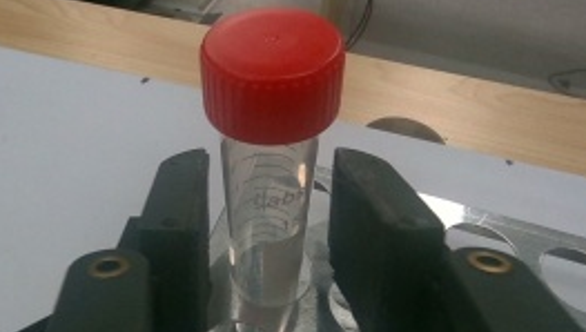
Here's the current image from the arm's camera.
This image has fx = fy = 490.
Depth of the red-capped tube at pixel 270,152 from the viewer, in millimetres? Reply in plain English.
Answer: Roughly 65 mm.
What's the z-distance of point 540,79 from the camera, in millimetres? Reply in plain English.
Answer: The depth is 1627 mm.
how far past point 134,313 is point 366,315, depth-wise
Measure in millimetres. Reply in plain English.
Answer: Estimated 26 mm.
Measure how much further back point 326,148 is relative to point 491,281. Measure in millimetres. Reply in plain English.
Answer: Close to 183 mm.
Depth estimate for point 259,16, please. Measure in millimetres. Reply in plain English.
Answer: About 65 mm.
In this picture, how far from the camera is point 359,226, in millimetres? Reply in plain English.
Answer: It's roughly 88 mm from the lens.
